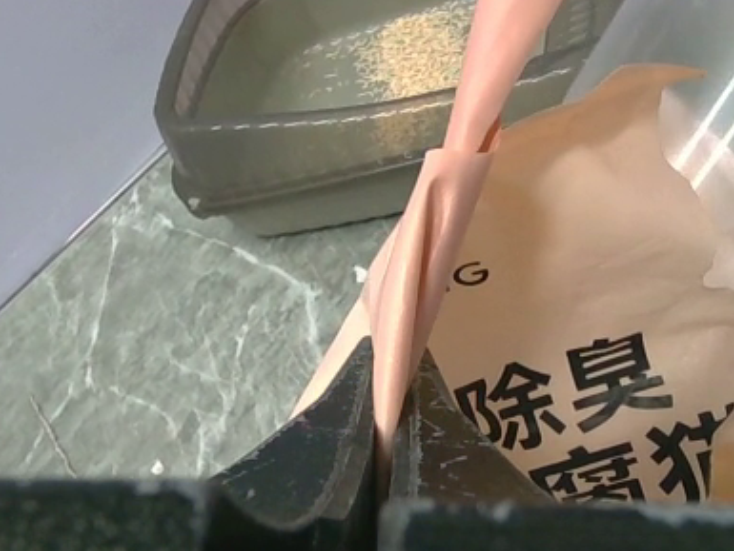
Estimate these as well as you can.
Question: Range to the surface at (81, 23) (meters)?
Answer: 0.640 meters

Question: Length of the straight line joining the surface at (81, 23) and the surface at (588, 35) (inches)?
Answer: 17.0 inches

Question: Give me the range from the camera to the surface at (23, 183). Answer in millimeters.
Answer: 667 millimeters

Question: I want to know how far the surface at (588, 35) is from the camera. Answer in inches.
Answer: 16.5 inches

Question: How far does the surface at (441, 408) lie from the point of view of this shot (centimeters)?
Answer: 10.6 centimeters

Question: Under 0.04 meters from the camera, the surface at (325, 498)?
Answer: no

